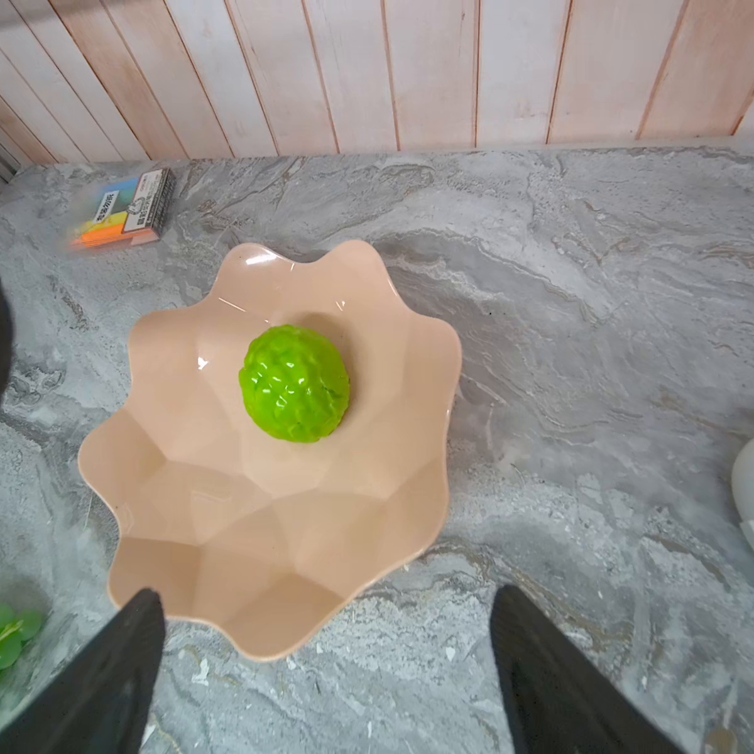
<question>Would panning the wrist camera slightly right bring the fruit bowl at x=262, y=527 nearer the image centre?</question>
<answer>No</answer>
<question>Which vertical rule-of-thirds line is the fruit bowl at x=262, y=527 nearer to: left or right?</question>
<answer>Left</answer>
